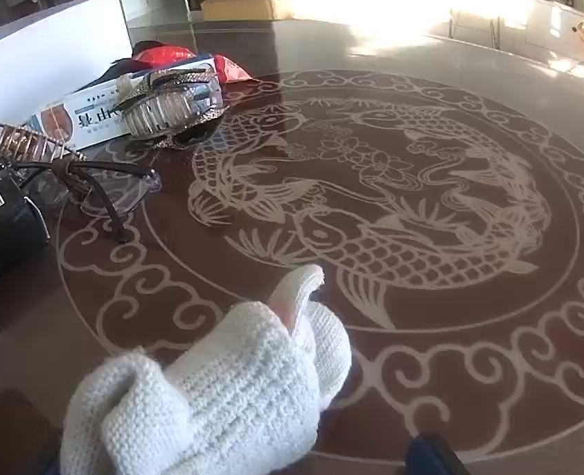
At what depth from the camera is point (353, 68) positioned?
0.373 m

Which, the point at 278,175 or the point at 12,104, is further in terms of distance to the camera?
the point at 12,104

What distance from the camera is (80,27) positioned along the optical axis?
1.294ft

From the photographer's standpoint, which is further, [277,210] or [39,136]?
[39,136]

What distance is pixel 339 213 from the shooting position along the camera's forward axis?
20.5 cm

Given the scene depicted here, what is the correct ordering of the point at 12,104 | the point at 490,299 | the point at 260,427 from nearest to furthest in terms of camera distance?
the point at 260,427
the point at 490,299
the point at 12,104

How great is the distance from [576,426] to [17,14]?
512.9cm

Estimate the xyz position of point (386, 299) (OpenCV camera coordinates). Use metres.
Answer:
(0.037, 0.023, 0.162)

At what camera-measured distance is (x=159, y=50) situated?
298 millimetres

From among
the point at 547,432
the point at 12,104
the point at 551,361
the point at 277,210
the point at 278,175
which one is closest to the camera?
the point at 547,432

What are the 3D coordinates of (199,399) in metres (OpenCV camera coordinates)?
(-0.020, 0.035, 0.087)

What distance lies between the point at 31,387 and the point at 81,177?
13.1 cm

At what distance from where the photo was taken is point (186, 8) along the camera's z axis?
3.286 m

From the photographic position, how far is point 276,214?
20.7 centimetres

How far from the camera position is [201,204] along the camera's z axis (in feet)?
0.716

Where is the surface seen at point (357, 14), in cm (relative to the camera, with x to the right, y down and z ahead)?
(47.2, -154.5, 262.2)

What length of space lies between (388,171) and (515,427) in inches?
5.95

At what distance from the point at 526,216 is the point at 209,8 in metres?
3.122

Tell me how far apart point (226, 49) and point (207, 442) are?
0.465 metres

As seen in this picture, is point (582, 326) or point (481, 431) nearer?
point (481, 431)

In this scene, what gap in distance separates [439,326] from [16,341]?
17.7cm

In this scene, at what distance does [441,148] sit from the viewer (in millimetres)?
252

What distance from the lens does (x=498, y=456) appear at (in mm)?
110
